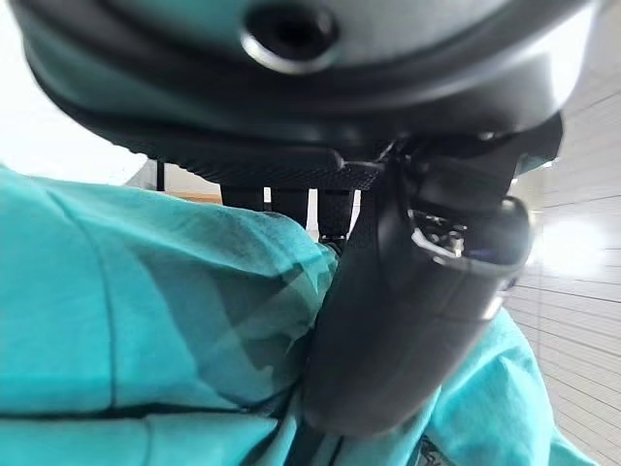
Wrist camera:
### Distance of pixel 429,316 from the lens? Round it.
about 6 cm

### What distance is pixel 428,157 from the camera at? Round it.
about 6 cm

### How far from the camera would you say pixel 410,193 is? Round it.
about 6 cm

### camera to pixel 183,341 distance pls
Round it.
about 6 cm

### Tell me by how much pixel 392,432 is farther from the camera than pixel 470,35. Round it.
about 3 cm

